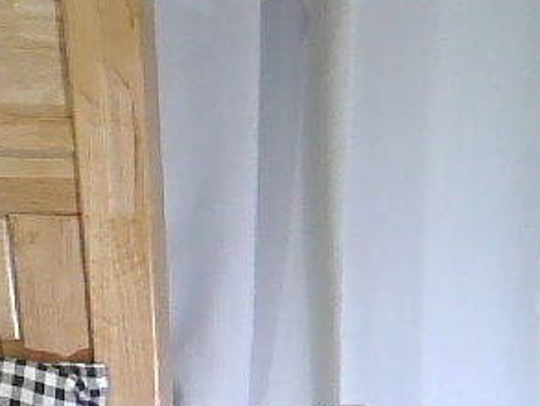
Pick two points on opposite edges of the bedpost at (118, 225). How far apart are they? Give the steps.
Real size ≈ 7.0 cm
Edges: (81, 228), (162, 223)
Size in the image = √((162 − 81)² + (228 − 223)²) = 81 px
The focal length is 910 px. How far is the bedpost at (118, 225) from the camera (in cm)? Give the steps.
Distance from the camera = focal length × real size ÷ size in the image = 910 × 7.0 ÷ 81 = 78.6 cm
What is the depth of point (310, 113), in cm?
86.9
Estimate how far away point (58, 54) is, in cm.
75.5
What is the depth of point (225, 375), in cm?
97.1
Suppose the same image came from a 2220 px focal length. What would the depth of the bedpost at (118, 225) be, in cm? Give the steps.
Distance from the camera = focal length × real size ÷ size in the image = 2220 × 7.0 ÷ 81 = 191.9 cm
